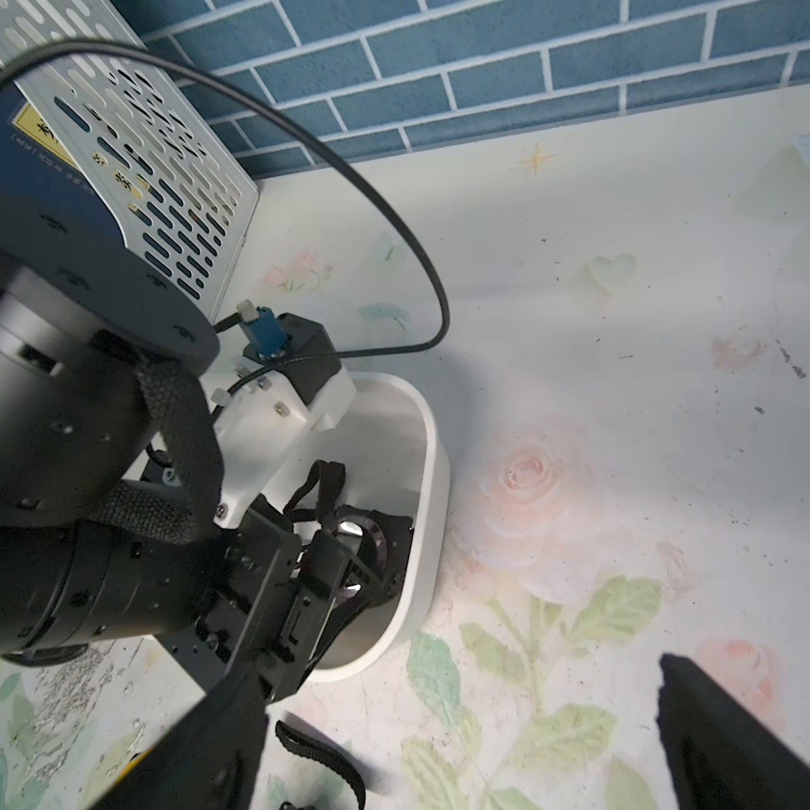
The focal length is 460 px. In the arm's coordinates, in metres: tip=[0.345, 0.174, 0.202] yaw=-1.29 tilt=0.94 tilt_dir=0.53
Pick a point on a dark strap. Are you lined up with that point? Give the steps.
Dark strap: pixel (304, 746)
Going straight down, the gripper lands at: (559, 662)
Error right in the image ≈ -0.159 m
Error up in the image ≈ -0.046 m
Image right, in the arm's axes = (cos(yaw), sin(yaw)) = (cos(-1.29), sin(-1.29)) = (0.277, -0.961)
Image up, in the arm's axes = (-sin(yaw), cos(yaw)) = (0.961, 0.277)
Move = error right × image right + error up × image up = -0.159 × (0.277, -0.961) + (-0.046) × (0.961, 0.277) = (-0.088, 0.140) m
Target = tip + move = (0.345, 0.174) + (-0.088, 0.140) = (0.257, 0.314) m
Distance to move = √((-0.088)² + 0.140²) = 0.165 m
Lined up (within 0.02 m)? 0.165 ≥ 0.02, so no
